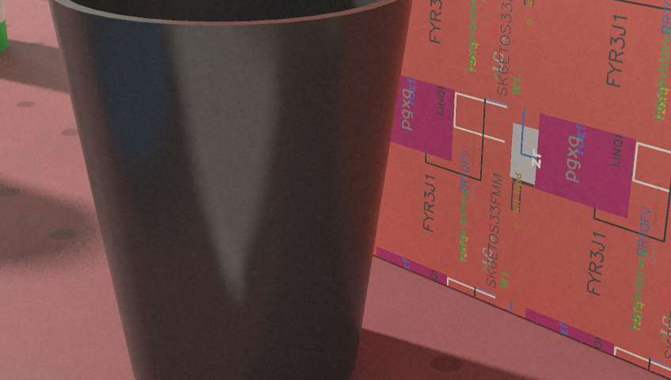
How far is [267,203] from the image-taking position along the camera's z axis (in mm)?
269

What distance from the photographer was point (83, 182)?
451mm

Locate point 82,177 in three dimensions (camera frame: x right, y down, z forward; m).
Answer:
(-0.099, -0.005, 0.455)

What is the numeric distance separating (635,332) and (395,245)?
0.294 ft

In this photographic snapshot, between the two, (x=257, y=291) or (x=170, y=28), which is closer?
(x=170, y=28)

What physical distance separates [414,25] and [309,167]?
0.314 feet

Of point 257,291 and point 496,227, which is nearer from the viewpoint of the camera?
point 257,291

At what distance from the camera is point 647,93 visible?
29.8 cm

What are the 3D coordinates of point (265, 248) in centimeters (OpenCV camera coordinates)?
(-1.7, 1.4, 27.5)

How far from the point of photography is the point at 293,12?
0.329 m

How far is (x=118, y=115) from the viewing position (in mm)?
265

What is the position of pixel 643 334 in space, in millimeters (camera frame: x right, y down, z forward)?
(85, 40, 319)

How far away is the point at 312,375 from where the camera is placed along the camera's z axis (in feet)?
0.987

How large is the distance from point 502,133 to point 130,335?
0.120 meters

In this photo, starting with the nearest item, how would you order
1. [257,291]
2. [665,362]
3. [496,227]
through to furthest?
1. [257,291]
2. [665,362]
3. [496,227]

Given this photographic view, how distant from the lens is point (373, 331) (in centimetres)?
34.2

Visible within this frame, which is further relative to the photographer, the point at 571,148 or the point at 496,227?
the point at 496,227

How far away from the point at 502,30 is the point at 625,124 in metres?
0.045

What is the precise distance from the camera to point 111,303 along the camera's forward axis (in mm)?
358

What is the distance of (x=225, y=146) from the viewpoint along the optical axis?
0.855 ft

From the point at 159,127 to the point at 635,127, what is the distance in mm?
126

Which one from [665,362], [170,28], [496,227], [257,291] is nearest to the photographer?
[170,28]

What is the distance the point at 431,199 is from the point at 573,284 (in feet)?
0.179
